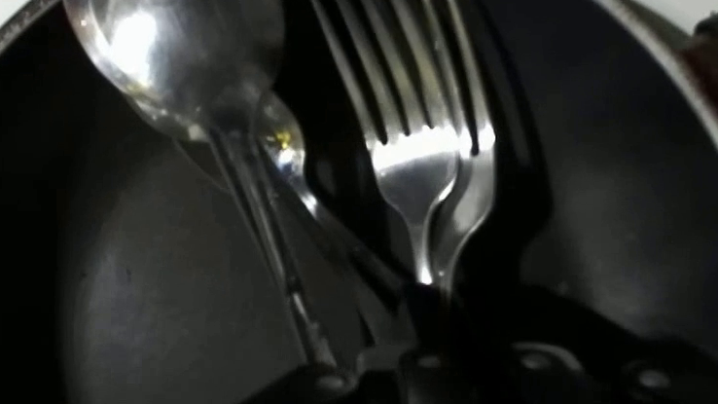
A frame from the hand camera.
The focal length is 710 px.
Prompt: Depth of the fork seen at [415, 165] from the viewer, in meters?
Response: 0.18

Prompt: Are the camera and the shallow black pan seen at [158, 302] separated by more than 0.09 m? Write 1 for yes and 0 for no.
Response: 1

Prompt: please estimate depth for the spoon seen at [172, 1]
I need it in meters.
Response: 0.15

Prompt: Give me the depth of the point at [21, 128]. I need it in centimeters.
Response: 17

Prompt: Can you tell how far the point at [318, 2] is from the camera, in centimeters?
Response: 18

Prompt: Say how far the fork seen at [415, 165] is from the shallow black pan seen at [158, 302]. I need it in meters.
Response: 0.08

